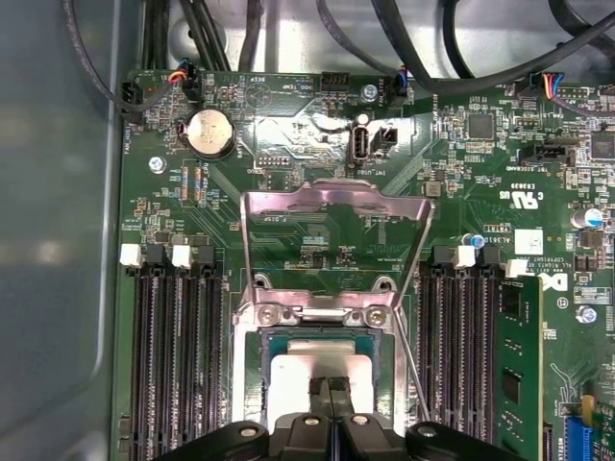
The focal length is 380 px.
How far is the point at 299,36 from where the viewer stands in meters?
0.19

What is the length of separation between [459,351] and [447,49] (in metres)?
0.14

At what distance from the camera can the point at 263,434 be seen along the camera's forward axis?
95 mm

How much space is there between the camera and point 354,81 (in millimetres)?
175

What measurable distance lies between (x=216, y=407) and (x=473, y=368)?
0.375ft

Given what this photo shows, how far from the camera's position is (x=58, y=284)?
13.2 cm

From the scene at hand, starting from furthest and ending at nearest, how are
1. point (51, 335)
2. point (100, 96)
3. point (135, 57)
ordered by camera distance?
point (135, 57) → point (100, 96) → point (51, 335)

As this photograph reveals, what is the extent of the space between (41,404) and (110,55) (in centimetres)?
13.9

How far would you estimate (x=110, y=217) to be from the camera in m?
0.17

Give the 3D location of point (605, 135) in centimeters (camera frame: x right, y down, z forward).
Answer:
(14.1, -4.7, 17.7)

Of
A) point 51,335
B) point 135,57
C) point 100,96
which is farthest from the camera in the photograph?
point 135,57

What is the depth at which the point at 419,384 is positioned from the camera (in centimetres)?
16.7

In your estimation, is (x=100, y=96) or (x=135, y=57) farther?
(x=135, y=57)

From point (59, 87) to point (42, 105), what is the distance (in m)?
0.01

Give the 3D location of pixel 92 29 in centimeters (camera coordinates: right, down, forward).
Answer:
(-8.5, -8.2, 14.9)

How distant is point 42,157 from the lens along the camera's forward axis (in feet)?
0.40

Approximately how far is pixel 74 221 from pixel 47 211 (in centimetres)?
1.6

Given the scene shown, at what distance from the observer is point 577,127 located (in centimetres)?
17.7

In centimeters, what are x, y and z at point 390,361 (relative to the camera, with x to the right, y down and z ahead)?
(3.7, 5.6, 16.7)

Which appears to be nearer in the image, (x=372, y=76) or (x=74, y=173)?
(x=74, y=173)

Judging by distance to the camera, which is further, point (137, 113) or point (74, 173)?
point (137, 113)

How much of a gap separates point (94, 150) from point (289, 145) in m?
0.08

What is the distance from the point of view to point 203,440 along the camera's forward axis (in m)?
0.09
